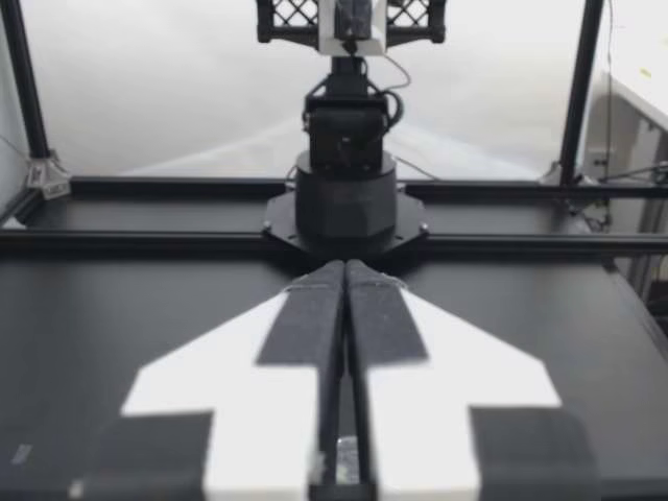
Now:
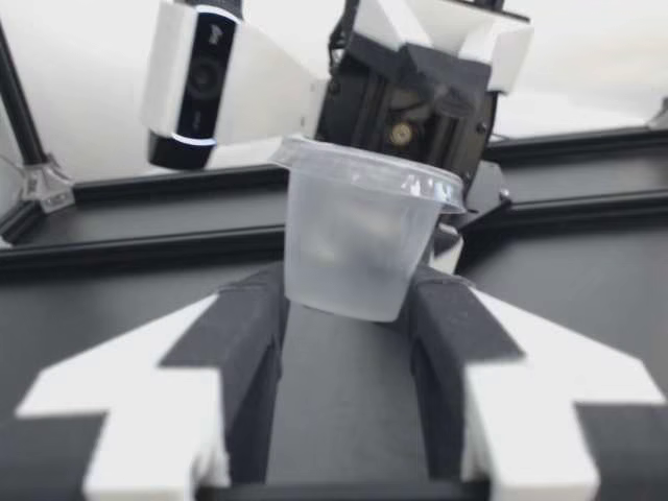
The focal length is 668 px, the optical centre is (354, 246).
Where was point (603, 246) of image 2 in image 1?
[489, 273]
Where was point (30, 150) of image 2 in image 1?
[38, 145]
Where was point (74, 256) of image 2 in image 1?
[82, 241]
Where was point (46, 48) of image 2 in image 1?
[59, 61]
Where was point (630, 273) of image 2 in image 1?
[504, 295]
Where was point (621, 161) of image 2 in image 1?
[514, 208]
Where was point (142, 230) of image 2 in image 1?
[134, 224]
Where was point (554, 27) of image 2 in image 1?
[477, 94]
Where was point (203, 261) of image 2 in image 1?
[188, 255]
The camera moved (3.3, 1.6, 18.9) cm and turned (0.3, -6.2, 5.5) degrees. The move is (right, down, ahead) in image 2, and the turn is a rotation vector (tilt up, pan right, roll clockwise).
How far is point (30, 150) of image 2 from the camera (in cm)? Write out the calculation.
Match in image 1: (38, 145)
Lens distortion: small
Corrected for the turn = (38, 145) rotated by (-0.3, 6.2, -5.5) degrees = (115, 179)
Shift in x = 115 − 30 = 85 px
Pixels from centre = 115 − 354 = -239 px
Depth = (focal length × move right − pixels from centre × move ahead) ÷ shift = (668 × 3.3 − (-239) × 18.9) ÷ 85 = (2204.4 − (-4517.1)) ÷ 85 = 6721.5 ÷ 85 = 79.1 cm
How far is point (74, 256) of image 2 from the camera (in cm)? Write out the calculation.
Match in image 1: (82, 241)
Lens distortion: small
Corrected for the turn = (82, 241) rotated by (-0.3, 6.2, -5.5) degrees = (164, 266)
Shift in x = 164 − 74 = 90 px
Pixels from centre = 164 − 354 = -190 px
Depth = (focal length × move right − pixels from centre × move ahead) ÷ shift = (668 × 3.3 − (-190) × 18.9) ÷ 90 = (2204.4 − (-3591)) ÷ 90 = 5795.4 ÷ 90 = 64.4 cm
